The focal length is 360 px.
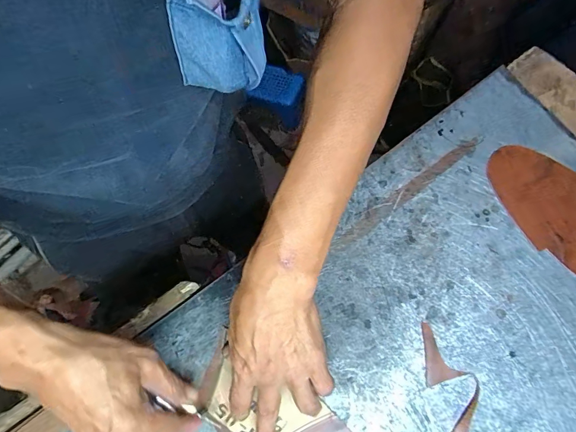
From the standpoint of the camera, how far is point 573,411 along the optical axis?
0.336 meters

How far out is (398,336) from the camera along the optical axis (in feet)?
1.202

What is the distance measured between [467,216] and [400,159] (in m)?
0.101

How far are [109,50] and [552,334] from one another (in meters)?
0.457

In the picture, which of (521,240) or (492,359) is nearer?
(492,359)

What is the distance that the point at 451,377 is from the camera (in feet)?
1.151

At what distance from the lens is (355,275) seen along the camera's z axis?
388 mm

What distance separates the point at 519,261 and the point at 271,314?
29.2 cm

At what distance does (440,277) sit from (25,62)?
0.385 metres

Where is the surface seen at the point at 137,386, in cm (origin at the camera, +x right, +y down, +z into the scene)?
(-11.3, 12.9, 27.8)

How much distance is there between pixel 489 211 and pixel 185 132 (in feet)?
1.111

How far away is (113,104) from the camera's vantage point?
246 mm

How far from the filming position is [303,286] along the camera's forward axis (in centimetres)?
26.5

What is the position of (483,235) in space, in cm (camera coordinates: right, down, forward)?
(22.2, 2.2, 39.8)

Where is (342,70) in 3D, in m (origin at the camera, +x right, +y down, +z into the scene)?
(0.038, -0.100, 0.246)

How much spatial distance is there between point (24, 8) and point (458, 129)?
0.428 meters

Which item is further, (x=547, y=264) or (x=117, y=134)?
(x=547, y=264)

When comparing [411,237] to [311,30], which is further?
[311,30]

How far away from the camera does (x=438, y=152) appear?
43.0 cm

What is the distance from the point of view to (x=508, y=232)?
0.395m

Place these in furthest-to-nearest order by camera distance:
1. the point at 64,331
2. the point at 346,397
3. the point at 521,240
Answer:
the point at 521,240 → the point at 346,397 → the point at 64,331

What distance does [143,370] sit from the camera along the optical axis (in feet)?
0.952

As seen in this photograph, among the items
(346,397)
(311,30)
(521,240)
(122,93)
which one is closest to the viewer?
(122,93)
